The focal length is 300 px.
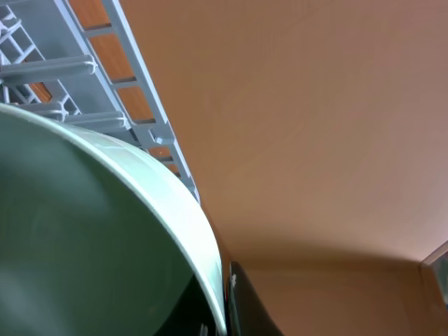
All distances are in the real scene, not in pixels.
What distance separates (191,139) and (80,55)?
0.369 meters

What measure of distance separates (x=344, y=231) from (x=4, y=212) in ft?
3.184

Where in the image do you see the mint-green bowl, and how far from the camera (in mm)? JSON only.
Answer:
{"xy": [44, 224], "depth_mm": 112}

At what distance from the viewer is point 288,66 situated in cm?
46.3

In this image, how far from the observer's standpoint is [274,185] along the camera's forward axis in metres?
0.750

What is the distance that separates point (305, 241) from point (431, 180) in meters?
0.450

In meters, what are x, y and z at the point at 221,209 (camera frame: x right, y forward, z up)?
(-0.007, 0.878, -0.120)

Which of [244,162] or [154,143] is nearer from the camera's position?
[154,143]

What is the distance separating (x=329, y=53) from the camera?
0.438m

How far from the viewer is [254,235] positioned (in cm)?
101.7

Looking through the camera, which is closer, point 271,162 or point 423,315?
point 271,162

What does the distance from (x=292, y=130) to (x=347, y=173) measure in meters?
0.201

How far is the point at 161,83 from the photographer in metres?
0.508

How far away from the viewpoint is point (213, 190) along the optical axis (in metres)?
0.793

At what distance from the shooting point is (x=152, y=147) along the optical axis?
357 mm

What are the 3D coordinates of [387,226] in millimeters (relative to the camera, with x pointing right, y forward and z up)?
(485, 894, -173)

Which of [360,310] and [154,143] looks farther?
[360,310]

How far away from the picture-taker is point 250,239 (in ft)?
3.449
